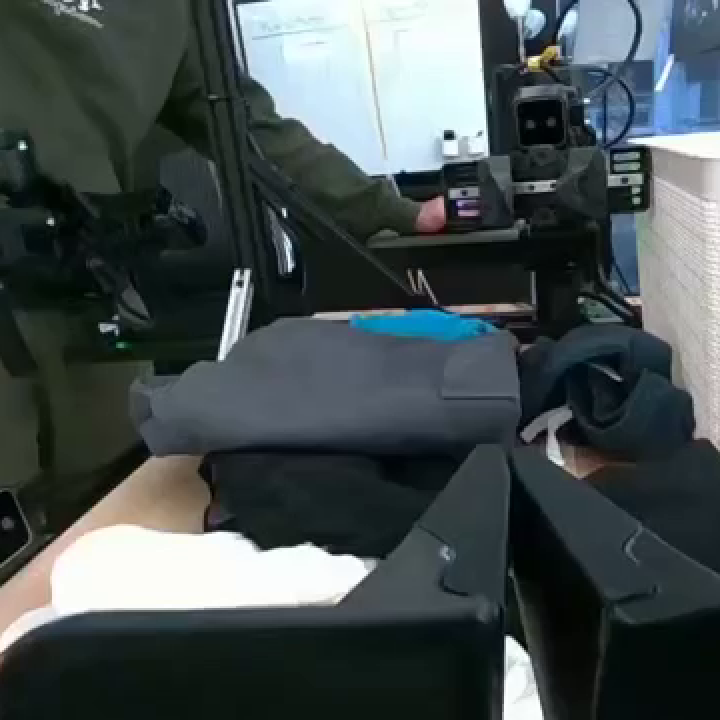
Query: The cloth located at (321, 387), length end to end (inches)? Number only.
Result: 11.0
